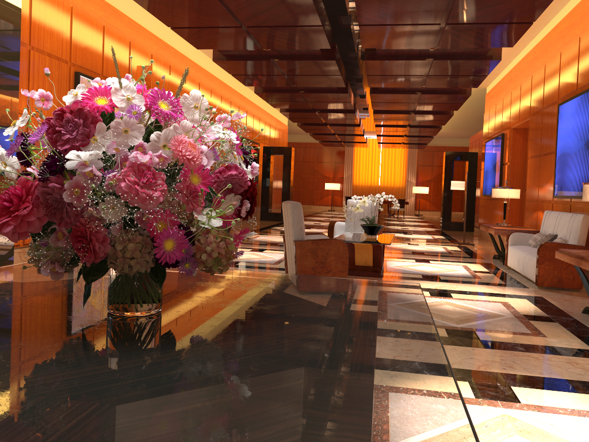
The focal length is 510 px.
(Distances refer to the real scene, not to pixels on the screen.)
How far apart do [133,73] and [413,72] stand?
4.88 meters

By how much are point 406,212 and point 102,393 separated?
89.8 feet

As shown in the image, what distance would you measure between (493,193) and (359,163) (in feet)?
63.2

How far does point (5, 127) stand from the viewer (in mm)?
5725

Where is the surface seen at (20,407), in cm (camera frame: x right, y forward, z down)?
(-41, 77, 31)

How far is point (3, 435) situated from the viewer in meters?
0.68

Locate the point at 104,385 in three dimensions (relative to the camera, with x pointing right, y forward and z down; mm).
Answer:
(-323, 865, 314)

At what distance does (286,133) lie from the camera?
71.7 ft

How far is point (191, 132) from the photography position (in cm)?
125

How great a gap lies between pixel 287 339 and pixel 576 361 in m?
3.11

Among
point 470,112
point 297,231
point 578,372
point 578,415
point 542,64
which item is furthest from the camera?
point 470,112

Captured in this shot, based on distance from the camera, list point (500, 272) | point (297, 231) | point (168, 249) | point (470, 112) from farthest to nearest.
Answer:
point (470, 112), point (500, 272), point (297, 231), point (168, 249)

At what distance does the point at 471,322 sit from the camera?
14.6 feet

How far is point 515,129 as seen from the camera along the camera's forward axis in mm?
11152

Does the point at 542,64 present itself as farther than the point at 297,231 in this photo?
Yes

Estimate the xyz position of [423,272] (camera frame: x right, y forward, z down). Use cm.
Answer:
(181, 719, 101)

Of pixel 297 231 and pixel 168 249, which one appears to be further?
pixel 297 231

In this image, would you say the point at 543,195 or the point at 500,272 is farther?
the point at 543,195

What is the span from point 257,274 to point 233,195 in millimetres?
827

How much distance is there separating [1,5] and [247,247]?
5282 mm

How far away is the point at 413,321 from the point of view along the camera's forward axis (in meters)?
1.39

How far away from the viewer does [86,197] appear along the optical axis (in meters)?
1.10

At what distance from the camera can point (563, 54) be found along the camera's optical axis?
792cm
